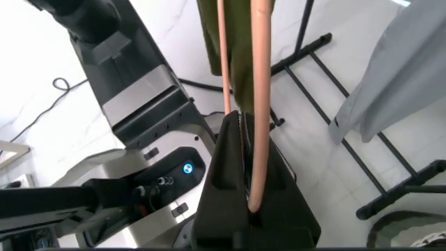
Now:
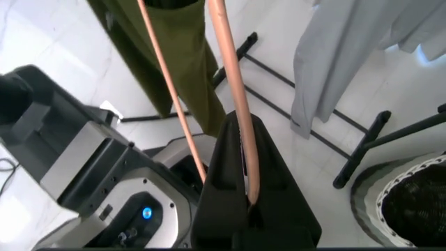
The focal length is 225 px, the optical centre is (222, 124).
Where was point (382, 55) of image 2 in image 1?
out of view
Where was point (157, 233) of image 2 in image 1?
[193, 190]
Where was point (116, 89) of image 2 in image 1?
[176, 47]
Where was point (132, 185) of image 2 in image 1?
[183, 138]
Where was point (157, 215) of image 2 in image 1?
[198, 172]
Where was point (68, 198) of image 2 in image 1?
[121, 129]
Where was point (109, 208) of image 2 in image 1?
[155, 151]
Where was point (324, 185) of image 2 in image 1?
[347, 209]
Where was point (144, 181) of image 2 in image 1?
[196, 138]
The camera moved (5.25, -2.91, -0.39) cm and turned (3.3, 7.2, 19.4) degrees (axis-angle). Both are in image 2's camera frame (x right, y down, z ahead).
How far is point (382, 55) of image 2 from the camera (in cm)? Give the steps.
Same point in image 1: out of view, so can't triangulate
Depth ≈ 107.5 cm
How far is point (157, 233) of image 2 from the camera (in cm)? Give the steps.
Same point in image 1: (193, 190)
Lens distortion: small
Corrected for the turn = (193, 190) rotated by (-3.3, -7.2, -19.4) degrees = (190, 216)
Shift in x = 190 − 157 = 33 px
Pixels from centre = 190 − 222 = -32 px
Depth = (focal length × move right − pixels from centre × move ahead) / shift = (225 × 5.25 − (-32) × (-0.39)) / 33 = (1181.25 − 12.48) / 33 = 1168.77 / 33 = 35.4 cm
